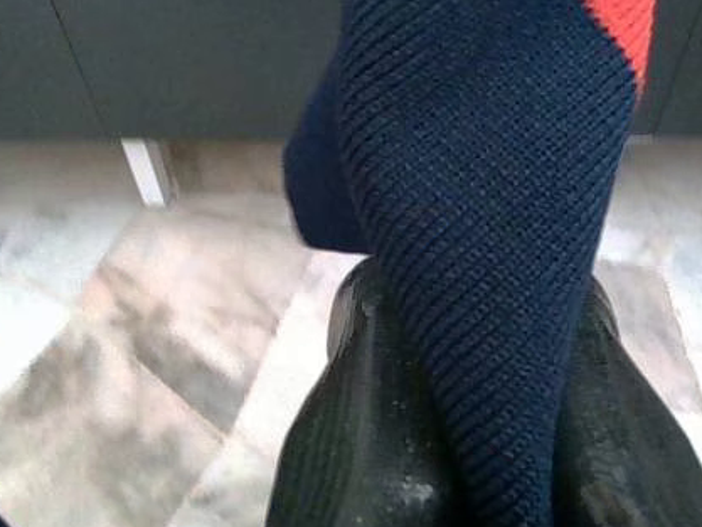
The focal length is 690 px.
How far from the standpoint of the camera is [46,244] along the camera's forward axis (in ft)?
3.565

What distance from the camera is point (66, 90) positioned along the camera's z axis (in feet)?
2.829

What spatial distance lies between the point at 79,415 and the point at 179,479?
0.165m

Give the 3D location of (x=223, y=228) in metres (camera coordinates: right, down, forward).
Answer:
(-0.201, -0.057, 1.100)

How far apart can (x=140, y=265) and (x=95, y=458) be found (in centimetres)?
30.1

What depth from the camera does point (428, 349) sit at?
6.0 centimetres

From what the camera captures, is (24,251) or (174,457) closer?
(174,457)

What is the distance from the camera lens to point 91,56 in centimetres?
82.3

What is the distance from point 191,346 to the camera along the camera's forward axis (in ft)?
3.177

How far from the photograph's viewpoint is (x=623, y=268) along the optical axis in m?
1.010

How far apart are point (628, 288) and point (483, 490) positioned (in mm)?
1016

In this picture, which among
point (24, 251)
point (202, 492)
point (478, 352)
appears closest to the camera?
point (478, 352)

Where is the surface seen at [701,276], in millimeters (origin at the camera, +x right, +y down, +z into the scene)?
(538, 21, 993)

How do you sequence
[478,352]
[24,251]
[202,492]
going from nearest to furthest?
[478,352] → [202,492] → [24,251]

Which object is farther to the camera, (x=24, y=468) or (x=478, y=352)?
(x=24, y=468)

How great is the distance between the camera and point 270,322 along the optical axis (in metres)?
0.986

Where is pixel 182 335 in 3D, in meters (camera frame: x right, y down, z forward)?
(-0.234, 0.101, 0.978)

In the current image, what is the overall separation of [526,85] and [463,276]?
0.018m

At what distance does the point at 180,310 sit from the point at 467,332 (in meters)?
0.981

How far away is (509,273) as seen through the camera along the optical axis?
0.058 metres

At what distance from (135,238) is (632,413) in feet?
3.584

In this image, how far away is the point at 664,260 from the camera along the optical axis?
3.335 ft
